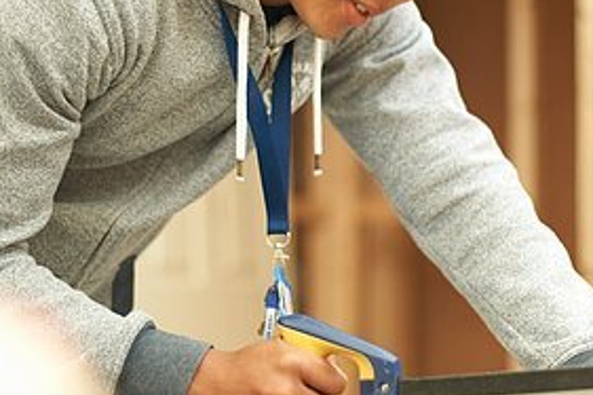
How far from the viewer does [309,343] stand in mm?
1428

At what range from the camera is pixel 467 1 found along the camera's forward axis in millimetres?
4483

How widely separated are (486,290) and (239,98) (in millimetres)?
355

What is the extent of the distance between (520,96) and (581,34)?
152cm

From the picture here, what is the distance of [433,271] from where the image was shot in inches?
177

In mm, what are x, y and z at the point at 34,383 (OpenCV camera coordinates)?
(-74, 53, 443)

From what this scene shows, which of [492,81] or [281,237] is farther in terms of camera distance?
[492,81]

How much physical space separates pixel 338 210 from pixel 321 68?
256cm

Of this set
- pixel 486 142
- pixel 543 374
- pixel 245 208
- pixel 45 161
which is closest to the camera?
pixel 543 374

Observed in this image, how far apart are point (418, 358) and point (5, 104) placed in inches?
126

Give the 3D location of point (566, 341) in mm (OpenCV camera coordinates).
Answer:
(284, 151, 1598)

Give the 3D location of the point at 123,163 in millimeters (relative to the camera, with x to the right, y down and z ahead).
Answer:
(-190, -37, 1703)

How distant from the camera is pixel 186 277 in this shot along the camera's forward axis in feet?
11.8

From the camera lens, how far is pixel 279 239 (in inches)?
68.1

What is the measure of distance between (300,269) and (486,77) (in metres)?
0.78

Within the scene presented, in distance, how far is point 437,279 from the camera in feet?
14.7

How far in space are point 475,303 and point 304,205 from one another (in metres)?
2.73

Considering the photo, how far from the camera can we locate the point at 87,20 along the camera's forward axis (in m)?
1.50

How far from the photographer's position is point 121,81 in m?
1.60

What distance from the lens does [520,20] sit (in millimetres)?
4253

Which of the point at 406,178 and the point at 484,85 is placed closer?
the point at 406,178

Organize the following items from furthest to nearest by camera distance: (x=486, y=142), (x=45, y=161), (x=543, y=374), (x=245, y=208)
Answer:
(x=245, y=208) → (x=486, y=142) → (x=45, y=161) → (x=543, y=374)
